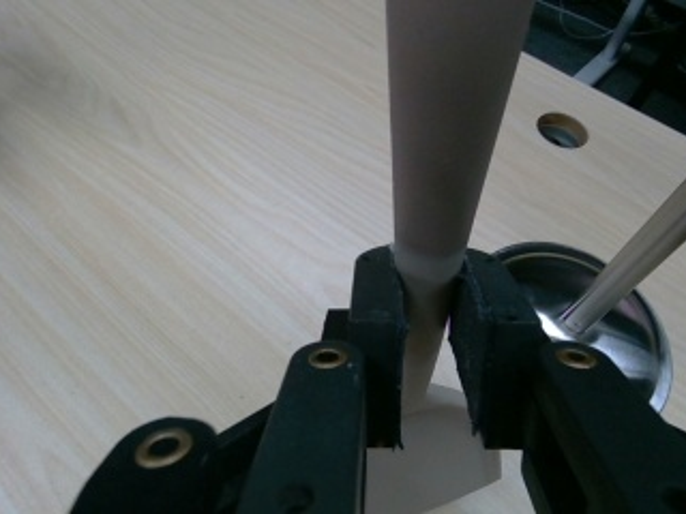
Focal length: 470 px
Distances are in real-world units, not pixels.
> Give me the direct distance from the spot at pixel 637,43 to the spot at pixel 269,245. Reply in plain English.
Somewhere around 71.5in.
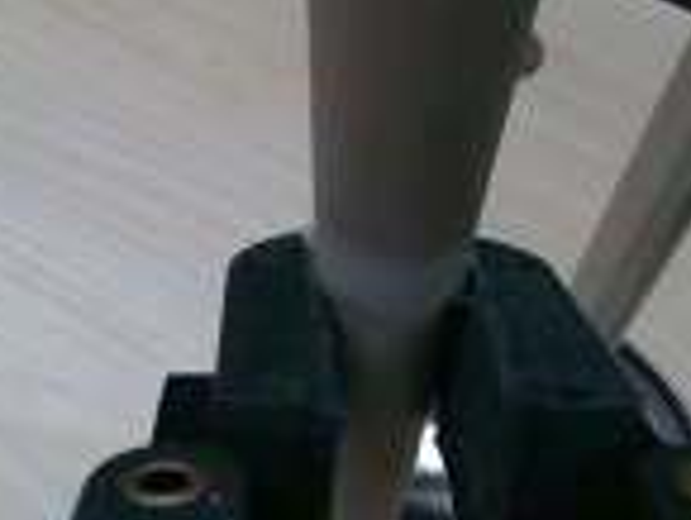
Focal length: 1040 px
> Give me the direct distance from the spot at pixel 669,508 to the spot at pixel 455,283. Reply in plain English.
Somewhere around 1.2in.
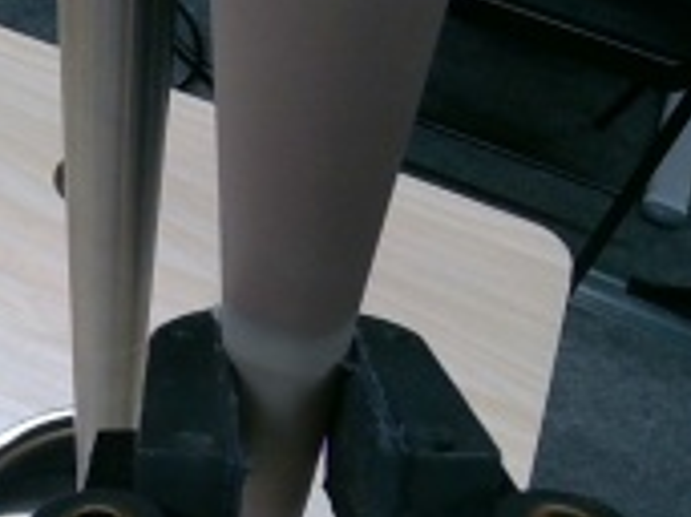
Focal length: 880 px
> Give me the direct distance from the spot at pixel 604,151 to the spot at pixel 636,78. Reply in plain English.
Somewhere around 18.0in.
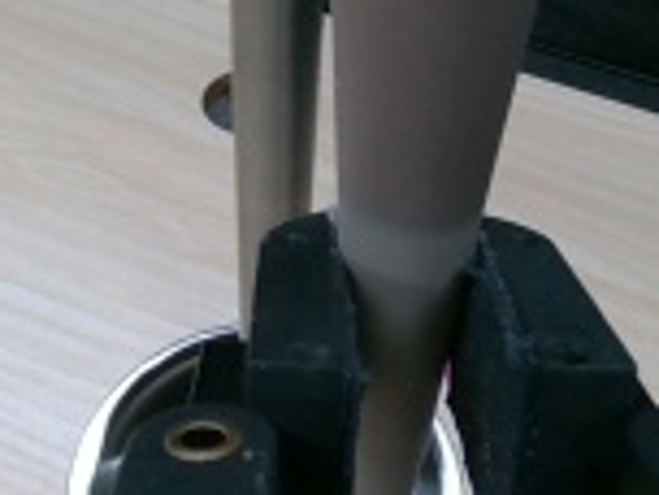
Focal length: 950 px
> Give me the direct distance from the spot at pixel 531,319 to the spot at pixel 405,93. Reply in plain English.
Somewhere around 0.9in.
